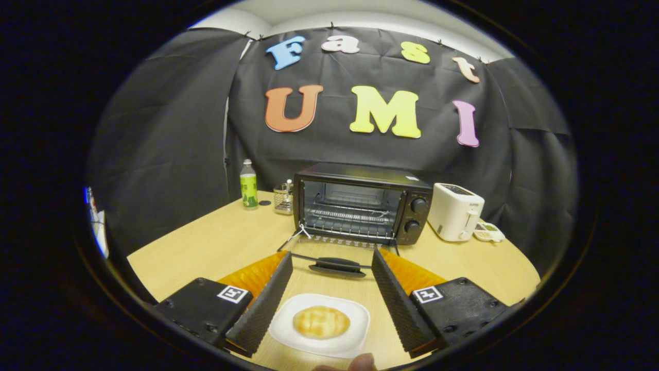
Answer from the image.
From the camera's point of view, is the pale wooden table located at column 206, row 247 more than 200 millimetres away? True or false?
true

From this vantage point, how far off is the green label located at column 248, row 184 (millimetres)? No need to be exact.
537 millimetres

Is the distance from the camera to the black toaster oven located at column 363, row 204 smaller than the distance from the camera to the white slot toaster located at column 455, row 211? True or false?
false

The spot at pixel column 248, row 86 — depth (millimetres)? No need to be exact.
673 millimetres

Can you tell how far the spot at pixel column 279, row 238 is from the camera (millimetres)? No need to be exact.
412 millimetres

